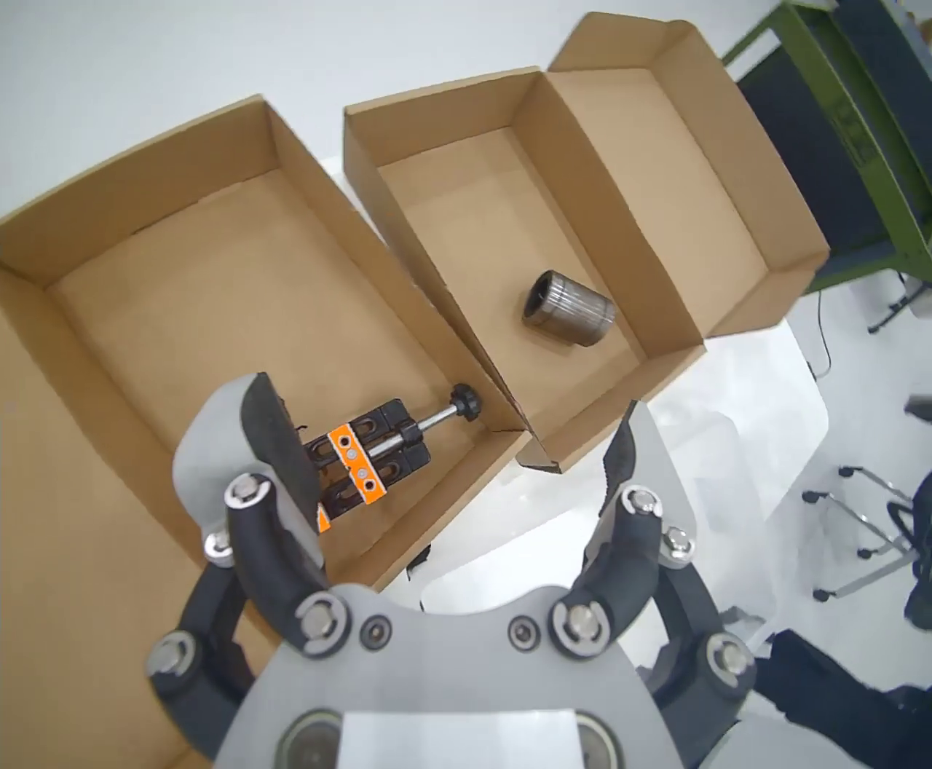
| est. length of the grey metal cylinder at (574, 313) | 82 millimeters |
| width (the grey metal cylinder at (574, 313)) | 51 millimeters |
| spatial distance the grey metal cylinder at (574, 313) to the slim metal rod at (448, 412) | 145 millimeters |
